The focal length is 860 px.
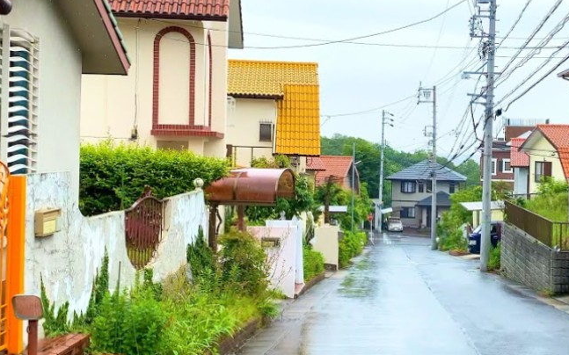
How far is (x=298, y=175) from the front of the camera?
3221cm

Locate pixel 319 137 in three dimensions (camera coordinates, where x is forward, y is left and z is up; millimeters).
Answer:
(40561, -1668, 1894)

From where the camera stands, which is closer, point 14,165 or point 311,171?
point 14,165

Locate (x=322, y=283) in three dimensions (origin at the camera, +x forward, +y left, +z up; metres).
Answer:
(29.75, -1.31, -3.67)

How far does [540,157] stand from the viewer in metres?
48.7

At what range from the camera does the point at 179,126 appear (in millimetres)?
22285

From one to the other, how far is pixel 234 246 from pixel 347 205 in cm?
4977

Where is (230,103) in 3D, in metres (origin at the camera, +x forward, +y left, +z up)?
(34.47, 2.13, 2.97)

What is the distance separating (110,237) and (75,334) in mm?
2134

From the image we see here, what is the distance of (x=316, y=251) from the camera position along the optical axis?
33.7 m

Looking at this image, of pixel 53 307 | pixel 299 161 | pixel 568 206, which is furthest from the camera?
pixel 299 161

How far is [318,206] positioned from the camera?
4127 cm

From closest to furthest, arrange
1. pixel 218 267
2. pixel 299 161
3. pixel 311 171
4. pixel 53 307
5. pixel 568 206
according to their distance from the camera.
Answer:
pixel 53 307 < pixel 218 267 < pixel 568 206 < pixel 299 161 < pixel 311 171

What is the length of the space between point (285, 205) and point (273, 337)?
1360 cm

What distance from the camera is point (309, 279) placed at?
91.4 ft

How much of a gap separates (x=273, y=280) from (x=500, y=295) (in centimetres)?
654

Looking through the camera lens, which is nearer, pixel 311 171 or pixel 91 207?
pixel 91 207

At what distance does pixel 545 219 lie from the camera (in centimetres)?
2617

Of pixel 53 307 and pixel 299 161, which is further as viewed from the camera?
pixel 299 161

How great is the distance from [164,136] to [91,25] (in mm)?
10077

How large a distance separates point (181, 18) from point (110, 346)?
537 inches

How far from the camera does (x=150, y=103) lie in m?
22.4

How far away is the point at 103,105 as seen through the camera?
74.3 ft
